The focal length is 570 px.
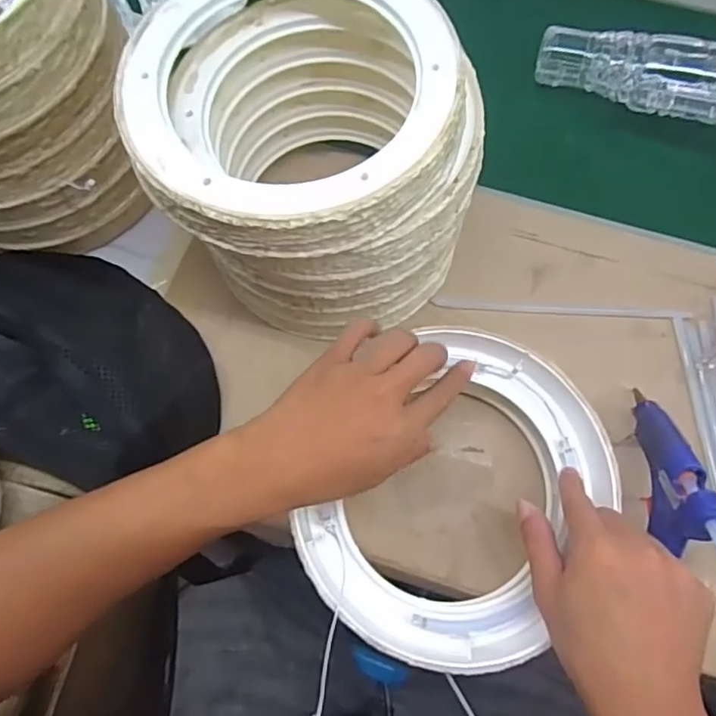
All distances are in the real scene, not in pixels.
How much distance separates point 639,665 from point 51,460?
0.376 meters

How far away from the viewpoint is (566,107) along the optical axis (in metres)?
0.821

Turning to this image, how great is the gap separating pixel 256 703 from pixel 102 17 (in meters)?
0.558

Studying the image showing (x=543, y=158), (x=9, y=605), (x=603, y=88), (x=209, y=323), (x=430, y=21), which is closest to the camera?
(x=9, y=605)

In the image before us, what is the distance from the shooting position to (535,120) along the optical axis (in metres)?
0.857

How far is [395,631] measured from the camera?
1.208 ft

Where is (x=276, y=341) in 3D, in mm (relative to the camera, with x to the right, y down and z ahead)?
(-68, -15, 481)

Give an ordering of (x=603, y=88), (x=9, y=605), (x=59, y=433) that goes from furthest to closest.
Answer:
(x=603, y=88)
(x=59, y=433)
(x=9, y=605)

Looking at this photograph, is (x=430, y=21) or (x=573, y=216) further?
(x=573, y=216)

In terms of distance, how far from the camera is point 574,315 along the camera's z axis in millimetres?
482

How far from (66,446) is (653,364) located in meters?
0.454

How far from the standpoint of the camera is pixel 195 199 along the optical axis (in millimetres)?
305

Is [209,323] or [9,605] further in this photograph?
[209,323]

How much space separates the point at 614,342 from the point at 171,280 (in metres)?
0.385

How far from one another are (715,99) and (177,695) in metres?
0.716

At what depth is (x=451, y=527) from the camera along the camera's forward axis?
44.1cm

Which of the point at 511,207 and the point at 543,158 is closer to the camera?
the point at 511,207

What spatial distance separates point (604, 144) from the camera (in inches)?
31.31

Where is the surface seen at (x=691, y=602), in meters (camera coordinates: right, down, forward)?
(0.178, 0.130, 0.311)

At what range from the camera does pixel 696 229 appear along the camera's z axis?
0.735 m

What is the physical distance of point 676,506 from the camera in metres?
0.370

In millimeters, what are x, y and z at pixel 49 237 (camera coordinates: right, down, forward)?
(-251, -100, 466)

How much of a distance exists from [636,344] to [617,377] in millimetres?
38
